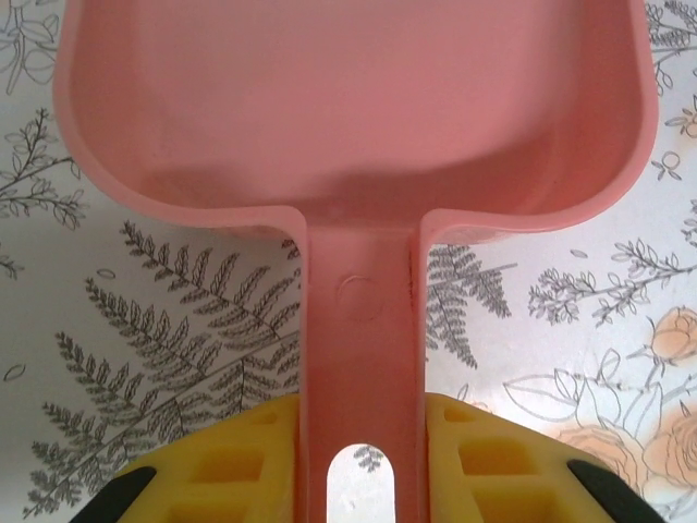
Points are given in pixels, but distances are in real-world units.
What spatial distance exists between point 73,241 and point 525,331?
0.141 meters

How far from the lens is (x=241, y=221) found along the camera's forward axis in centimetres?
8.6

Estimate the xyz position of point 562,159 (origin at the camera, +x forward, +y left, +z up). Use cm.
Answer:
(12.2, -6.1, 3.0)

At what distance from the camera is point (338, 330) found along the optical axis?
84mm

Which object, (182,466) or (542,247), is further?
(542,247)

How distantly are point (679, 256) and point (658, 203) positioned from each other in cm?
1.9

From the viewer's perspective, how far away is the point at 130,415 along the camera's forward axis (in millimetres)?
126

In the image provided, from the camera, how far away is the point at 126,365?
0.125 metres

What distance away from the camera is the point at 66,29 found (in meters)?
0.095

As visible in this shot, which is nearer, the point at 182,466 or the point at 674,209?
the point at 182,466

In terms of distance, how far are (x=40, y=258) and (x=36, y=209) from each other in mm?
14

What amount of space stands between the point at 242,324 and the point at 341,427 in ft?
0.190

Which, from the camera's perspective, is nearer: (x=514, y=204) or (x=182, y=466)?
(x=182, y=466)

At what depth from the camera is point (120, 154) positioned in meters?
0.104

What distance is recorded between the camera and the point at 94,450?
0.125 meters

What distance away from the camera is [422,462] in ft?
0.247

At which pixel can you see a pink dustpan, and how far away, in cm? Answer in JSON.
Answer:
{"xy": [349, 120], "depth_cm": 12.5}

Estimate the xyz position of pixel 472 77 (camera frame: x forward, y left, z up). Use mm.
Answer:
(129, -37, 56)
